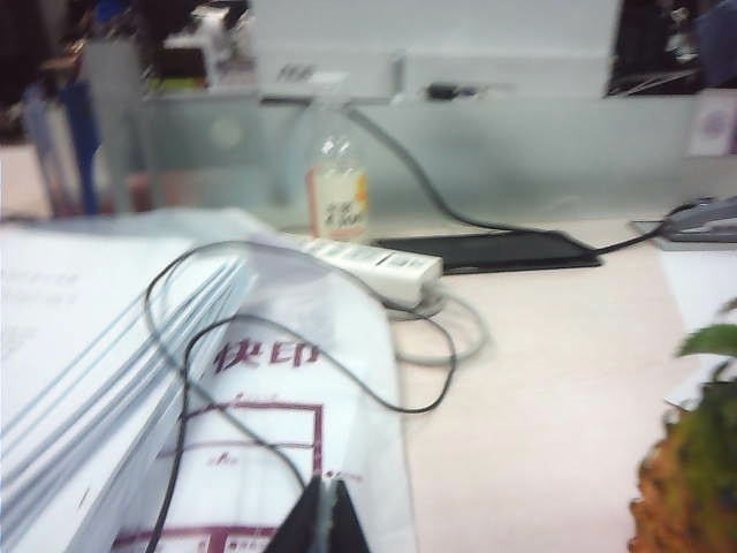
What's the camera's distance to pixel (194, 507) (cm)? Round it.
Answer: 26
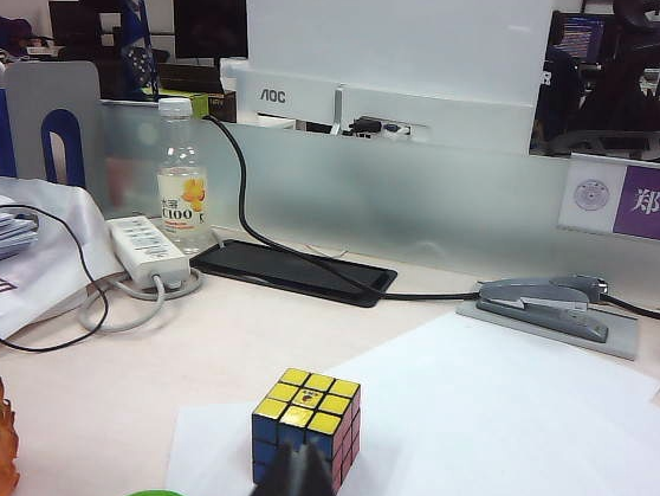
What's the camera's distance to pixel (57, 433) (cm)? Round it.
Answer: 42
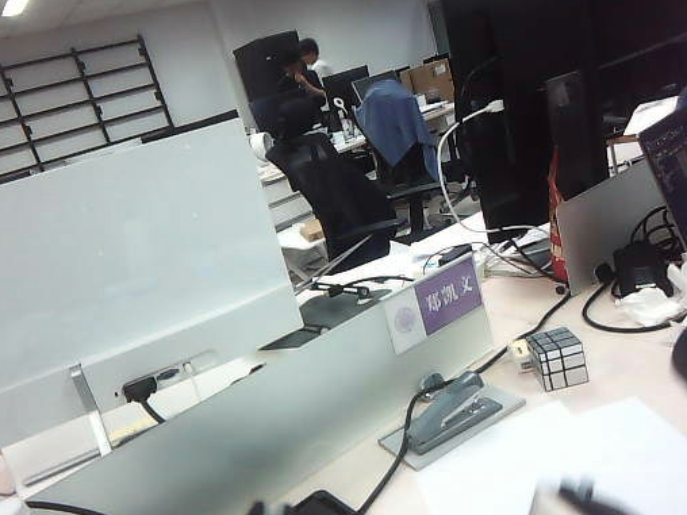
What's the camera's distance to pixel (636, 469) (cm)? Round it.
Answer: 64
